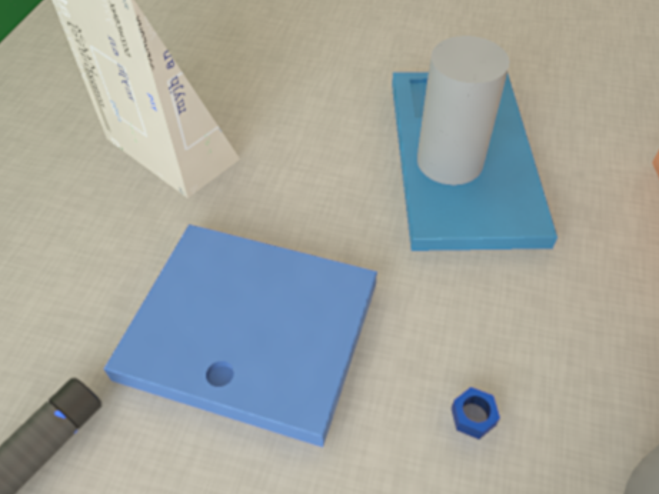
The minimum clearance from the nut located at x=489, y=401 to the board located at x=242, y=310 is 1.7 inches.
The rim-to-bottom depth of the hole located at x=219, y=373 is 0.2 inches.
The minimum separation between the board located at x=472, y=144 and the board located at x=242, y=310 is 1.0 inches.
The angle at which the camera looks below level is 53 degrees.
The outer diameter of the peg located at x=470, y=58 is 1.3 inches.
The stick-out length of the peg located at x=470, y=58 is 2.5 inches.
